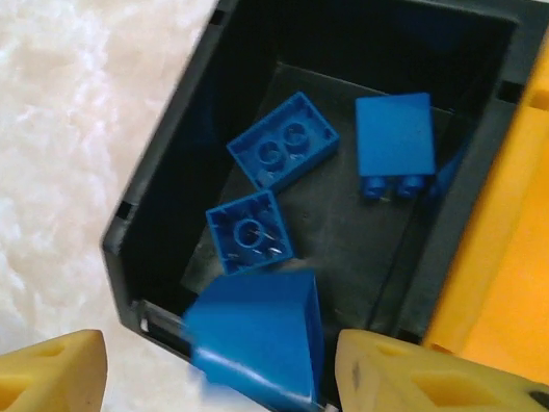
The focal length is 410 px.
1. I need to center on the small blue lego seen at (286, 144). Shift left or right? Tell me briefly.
Right, I think.
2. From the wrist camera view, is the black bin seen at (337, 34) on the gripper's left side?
No
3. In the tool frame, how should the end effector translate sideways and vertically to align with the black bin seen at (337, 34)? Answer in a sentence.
Move the gripper 0.055 m to the right and 0.057 m up.
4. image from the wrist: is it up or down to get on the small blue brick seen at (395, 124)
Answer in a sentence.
Camera frame says up.
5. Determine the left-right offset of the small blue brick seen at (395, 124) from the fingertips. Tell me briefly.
Just about 0.080 m to the right.
